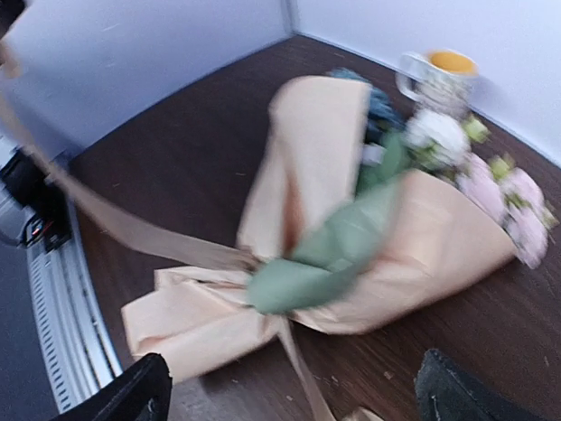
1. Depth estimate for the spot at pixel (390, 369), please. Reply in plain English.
Maybe 26.9 cm.
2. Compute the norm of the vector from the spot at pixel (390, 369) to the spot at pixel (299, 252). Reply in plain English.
Roughly 15.8 cm in a straight line.
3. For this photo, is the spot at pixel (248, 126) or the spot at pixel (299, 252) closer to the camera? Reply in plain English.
The spot at pixel (299, 252) is in front.
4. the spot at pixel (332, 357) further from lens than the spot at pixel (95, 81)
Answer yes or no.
No.
